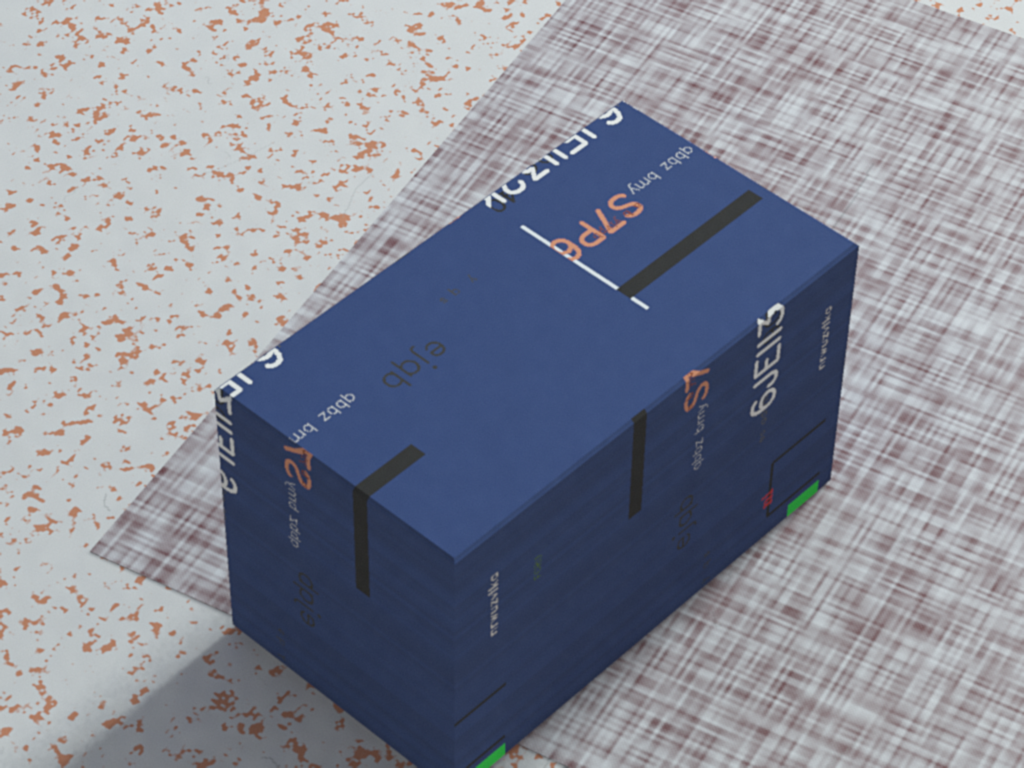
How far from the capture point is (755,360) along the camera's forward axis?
26.05 inches

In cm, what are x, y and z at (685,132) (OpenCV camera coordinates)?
(4.3, -6.3, 80.5)

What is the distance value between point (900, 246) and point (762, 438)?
0.364 feet

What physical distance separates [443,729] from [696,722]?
5.9 cm

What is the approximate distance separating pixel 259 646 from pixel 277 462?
0.07 m

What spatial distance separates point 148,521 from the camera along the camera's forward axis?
713 mm

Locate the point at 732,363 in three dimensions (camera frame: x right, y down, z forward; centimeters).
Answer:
(4.5, -0.4, 65.4)

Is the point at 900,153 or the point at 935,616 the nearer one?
the point at 935,616

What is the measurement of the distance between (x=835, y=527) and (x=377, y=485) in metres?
0.14

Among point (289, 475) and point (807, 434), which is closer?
point (289, 475)

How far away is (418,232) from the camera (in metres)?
0.78

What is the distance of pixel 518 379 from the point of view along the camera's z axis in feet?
2.10

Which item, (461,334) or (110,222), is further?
(110,222)

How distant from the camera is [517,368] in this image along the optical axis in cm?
64.4

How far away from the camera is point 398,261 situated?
2.181 feet

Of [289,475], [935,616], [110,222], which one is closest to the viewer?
[289,475]

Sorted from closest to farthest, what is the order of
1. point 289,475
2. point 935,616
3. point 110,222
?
point 289,475, point 935,616, point 110,222

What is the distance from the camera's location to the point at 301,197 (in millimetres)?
787

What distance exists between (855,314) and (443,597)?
18.0cm

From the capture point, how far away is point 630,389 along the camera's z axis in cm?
64.0

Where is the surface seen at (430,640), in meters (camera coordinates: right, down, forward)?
(-0.016, 0.050, 0.632)

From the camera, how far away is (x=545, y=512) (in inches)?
24.64

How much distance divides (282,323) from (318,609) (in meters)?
0.12
